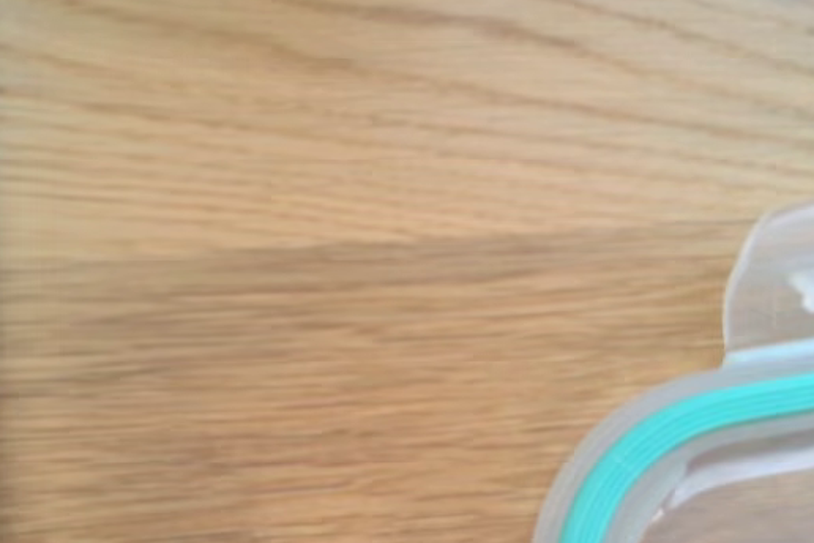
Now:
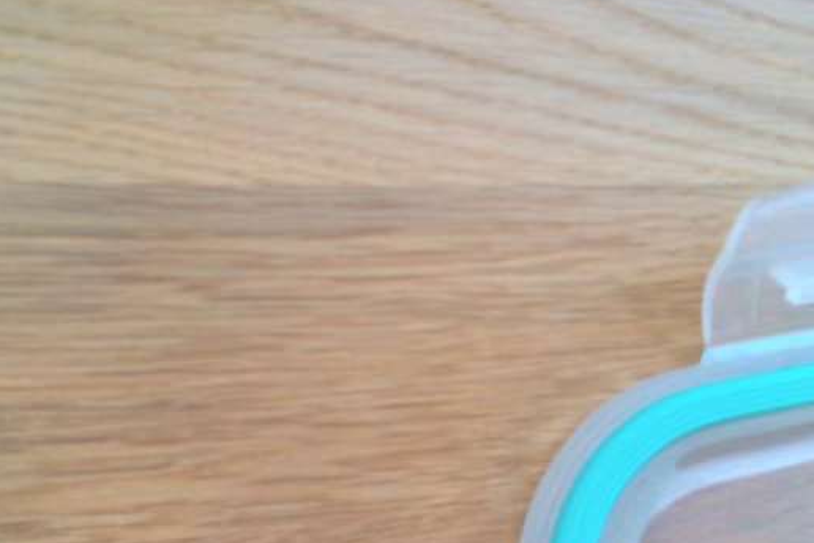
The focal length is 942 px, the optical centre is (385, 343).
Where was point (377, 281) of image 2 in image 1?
[525, 320]
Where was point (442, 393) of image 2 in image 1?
[585, 419]
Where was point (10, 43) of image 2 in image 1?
[212, 133]
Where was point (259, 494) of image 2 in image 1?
[424, 509]
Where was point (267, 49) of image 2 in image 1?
[424, 120]
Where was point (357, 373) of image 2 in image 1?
[508, 402]
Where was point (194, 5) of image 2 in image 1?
[362, 87]
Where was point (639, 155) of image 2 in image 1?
[772, 191]
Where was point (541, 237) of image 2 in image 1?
[677, 273]
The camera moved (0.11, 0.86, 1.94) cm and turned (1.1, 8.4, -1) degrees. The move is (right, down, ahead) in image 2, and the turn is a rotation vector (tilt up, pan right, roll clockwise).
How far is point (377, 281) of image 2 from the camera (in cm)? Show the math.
Match in image 1: (525, 320)
Lens distortion: small
With the camera's turn undone = (525, 320) rotated by (-1.1, -8.4, 1) degrees = (386, 339)
Shift in y = 339 - 281 = 58 px
Pixels from centre = 339 - 343 = -4 px
Depth = (focal length * move down - pixels from centre * move ahead) / shift = (942 * 0.86 - (-4) * 1.94) / 58 = (810.12 - (-7.76)) / 58 = 817.88 / 58 = 14.1 cm
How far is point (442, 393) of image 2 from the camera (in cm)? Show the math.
Match in image 1: (585, 419)
Lens distortion: small
With the camera's turn undone = (585, 419) rotated by (-1.1, -8.4, 1) degrees = (443, 438)
Shift in y = 438 - 393 = 45 px
Pixels from centre = 438 - 343 = 95 px
Depth = (focal length * move down - pixels from centre * move ahead) / shift = (942 * 0.86 - 95 * 1.94) / 45 = (810.12 - 184.3) / 45 = 625.82 / 45 = 13.9 cm
